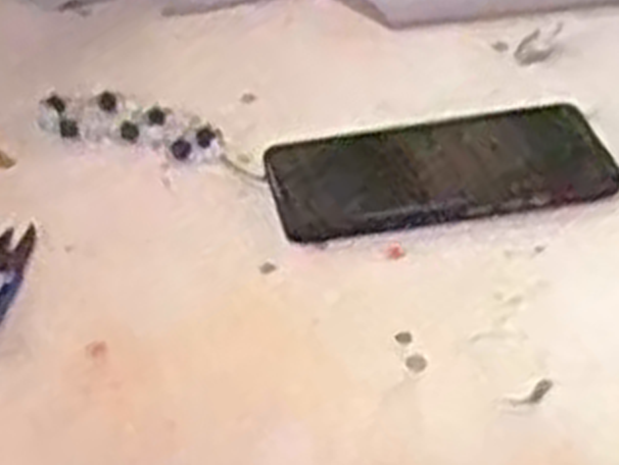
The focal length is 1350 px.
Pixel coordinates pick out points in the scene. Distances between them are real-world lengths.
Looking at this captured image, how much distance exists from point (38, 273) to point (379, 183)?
0.551ft

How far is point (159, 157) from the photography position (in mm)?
695

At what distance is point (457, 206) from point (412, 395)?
12.7 centimetres

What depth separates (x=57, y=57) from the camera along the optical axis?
0.791m

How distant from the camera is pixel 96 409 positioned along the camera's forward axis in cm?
54.9

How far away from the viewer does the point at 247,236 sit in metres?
0.631

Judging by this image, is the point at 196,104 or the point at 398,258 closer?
the point at 398,258

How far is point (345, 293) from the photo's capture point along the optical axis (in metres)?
0.602

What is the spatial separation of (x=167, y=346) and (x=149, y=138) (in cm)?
16.5

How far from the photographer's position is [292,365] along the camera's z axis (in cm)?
56.1

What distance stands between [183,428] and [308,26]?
13.29 inches

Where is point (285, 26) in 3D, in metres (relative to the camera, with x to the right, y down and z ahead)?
(-0.015, -0.122, 0.809)

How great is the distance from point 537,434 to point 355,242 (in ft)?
0.480

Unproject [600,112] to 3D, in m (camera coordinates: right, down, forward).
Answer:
(0.152, -0.062, 0.713)

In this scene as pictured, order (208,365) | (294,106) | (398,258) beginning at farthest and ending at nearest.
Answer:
1. (294,106)
2. (398,258)
3. (208,365)

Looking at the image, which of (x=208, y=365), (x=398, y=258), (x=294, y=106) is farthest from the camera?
(x=294, y=106)

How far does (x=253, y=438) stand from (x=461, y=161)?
0.659 feet

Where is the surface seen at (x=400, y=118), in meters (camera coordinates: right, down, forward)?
(0.047, -0.058, 0.700)

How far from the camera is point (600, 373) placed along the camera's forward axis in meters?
0.549

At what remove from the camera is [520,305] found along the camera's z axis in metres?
0.590

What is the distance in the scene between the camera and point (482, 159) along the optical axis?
0.664 meters

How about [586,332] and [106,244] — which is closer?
[586,332]

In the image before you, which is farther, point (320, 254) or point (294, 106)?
point (294, 106)
